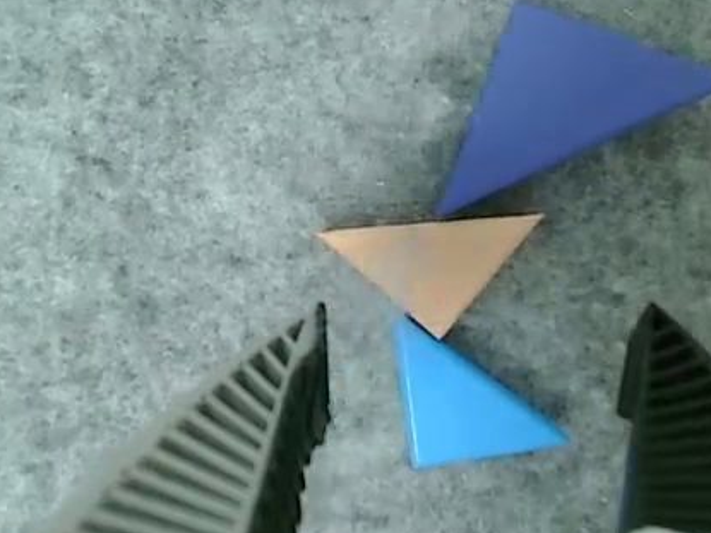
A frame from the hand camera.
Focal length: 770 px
Depth reading at the spot at (x=53, y=7) (cm)?
=> 16.8 centimetres
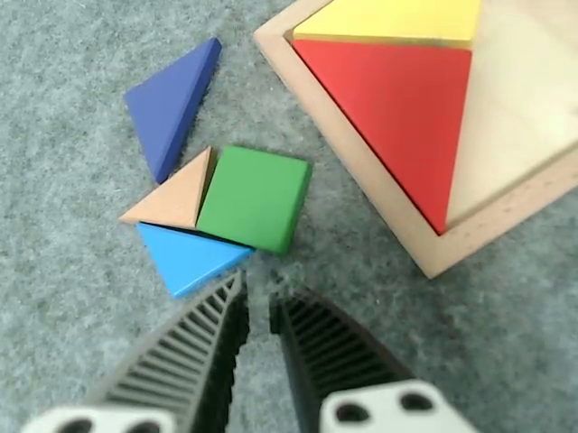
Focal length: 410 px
Depth reading at the spot at (x=4, y=408) (cm)?
=> 17.1 centimetres
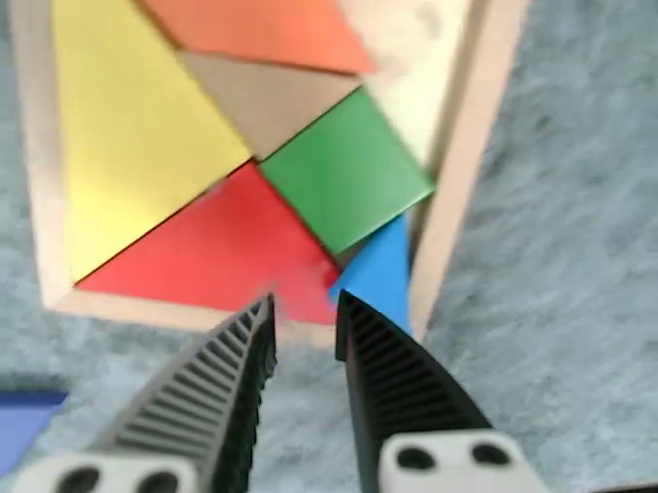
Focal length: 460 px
Depth reading at the spot at (x=437, y=293) (cm)?
=> 15.8 centimetres
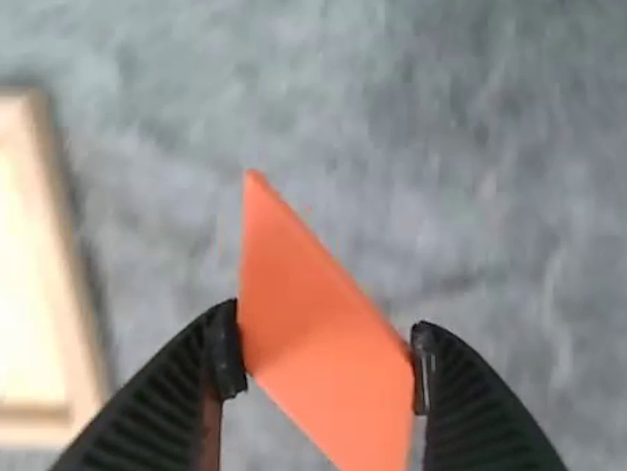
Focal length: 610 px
Depth reading at the spot at (x=49, y=226) (cm)?
=> 17.2 centimetres
